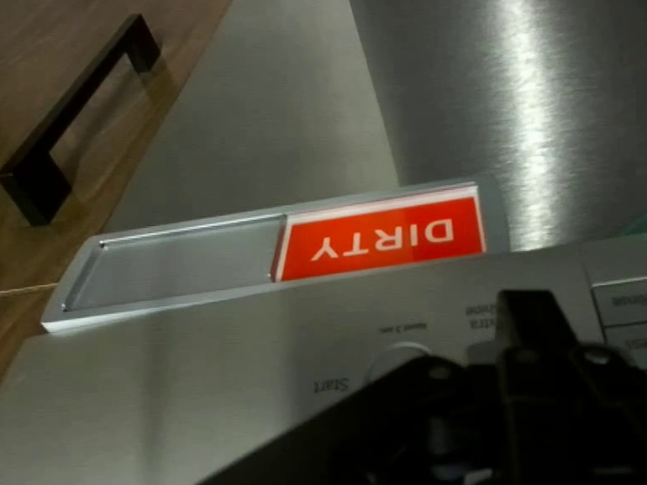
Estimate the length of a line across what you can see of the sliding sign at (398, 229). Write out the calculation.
True size ≈ 7.8 cm
Edge pixels: (280, 247), (481, 218)
Size in the image = √((481 - 280)² + (247 - 218)²) = 203 px
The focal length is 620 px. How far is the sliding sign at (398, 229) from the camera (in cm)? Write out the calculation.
Depth = focal length · true size / size in the image = 620 · 7.8 / 203 = 23.8 cm
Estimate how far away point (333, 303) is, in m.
0.207
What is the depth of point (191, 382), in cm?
19.5
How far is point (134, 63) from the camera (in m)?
0.465
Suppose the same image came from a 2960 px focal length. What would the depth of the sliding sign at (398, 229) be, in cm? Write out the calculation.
Depth = focal length · true size / size in the image = 2960 · 7.8 / 203 = 113.7 cm
